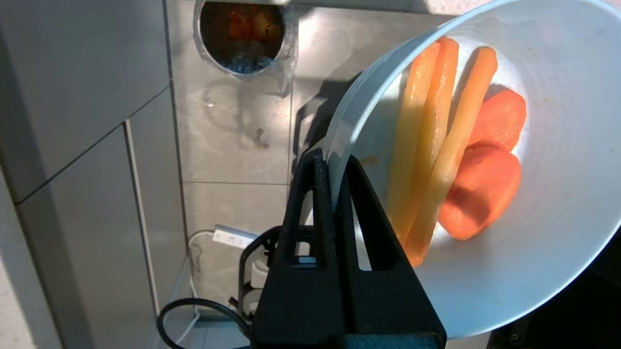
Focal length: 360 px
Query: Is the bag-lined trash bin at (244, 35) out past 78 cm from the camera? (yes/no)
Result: Yes.
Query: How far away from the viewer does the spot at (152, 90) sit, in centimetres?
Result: Around 85.5 cm.
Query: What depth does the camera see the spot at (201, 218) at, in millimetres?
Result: Around 1317 mm.
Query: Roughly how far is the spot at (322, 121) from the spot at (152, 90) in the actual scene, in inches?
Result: Around 20.9 in.
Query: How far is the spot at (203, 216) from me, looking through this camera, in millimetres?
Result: Around 1312 mm.
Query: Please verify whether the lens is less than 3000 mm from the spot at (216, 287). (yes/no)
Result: Yes.
